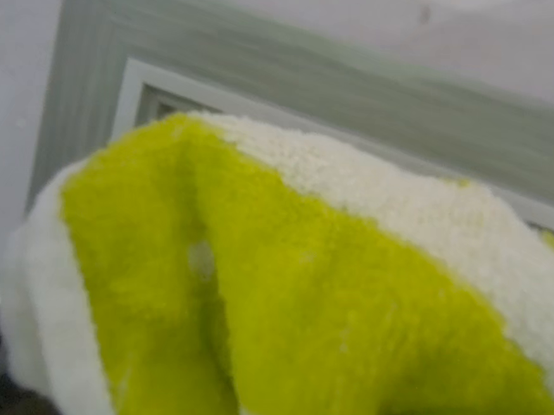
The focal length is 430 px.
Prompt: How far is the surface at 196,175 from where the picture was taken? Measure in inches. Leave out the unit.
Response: 3.4

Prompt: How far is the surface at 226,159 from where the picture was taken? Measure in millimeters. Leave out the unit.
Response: 83

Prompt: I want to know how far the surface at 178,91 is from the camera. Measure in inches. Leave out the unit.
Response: 4.6

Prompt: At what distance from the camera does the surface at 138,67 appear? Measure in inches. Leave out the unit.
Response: 4.8

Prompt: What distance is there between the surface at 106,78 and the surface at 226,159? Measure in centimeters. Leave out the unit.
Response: 6.2

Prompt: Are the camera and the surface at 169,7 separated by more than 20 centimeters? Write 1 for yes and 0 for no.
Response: 0

